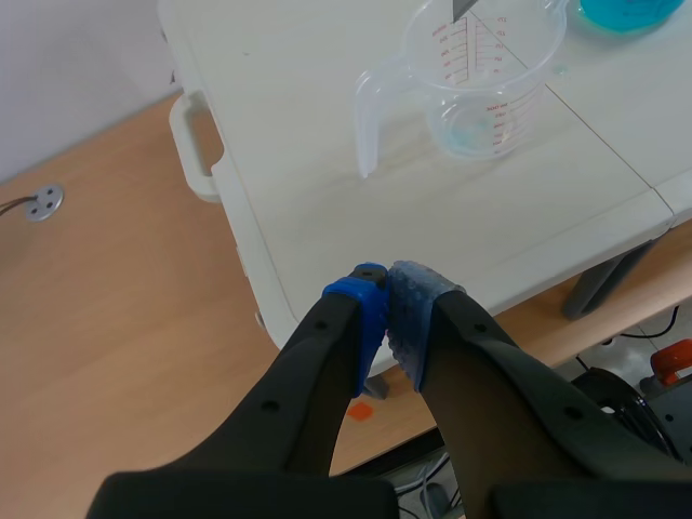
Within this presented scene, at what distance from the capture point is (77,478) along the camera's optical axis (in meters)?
0.52

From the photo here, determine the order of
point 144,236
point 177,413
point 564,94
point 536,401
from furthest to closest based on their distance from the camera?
point 144,236 > point 177,413 > point 564,94 > point 536,401

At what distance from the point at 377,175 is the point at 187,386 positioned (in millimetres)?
380

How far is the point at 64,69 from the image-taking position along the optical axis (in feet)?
2.22

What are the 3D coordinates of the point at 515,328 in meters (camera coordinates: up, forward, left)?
(-0.067, 0.471, -0.184)

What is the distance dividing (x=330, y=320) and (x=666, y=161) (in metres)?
0.29

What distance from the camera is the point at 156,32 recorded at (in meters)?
0.69

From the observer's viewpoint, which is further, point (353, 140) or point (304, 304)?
point (353, 140)

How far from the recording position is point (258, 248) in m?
0.32

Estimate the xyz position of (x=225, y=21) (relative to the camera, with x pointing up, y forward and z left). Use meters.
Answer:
(0.267, 0.454, 0.134)

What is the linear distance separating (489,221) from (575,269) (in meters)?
0.06

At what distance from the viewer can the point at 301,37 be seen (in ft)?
1.37

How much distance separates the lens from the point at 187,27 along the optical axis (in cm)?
46.2

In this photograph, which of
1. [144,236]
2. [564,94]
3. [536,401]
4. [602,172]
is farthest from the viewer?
[144,236]

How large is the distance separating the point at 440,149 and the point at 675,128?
0.16 meters

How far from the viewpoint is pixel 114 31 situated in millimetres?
664

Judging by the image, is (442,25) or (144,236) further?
(144,236)

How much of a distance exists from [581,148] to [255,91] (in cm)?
28.3

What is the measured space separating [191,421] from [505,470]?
0.52 m

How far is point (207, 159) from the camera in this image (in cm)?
39.7

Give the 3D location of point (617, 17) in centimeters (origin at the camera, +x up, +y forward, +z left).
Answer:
(19.4, 32.5, -20.8)

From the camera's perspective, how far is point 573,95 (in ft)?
1.04

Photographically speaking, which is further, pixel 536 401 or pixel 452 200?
pixel 452 200
